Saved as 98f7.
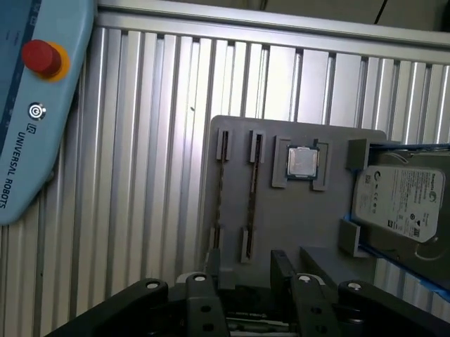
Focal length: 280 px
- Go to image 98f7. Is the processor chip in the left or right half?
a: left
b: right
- b: right
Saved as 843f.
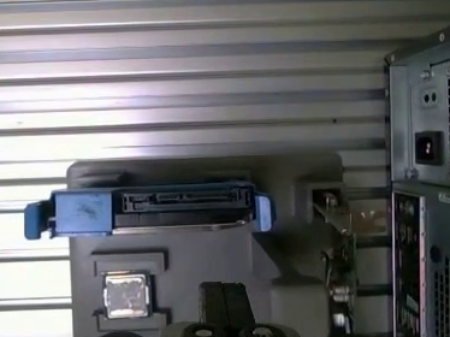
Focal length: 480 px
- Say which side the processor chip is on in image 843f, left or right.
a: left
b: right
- a: left
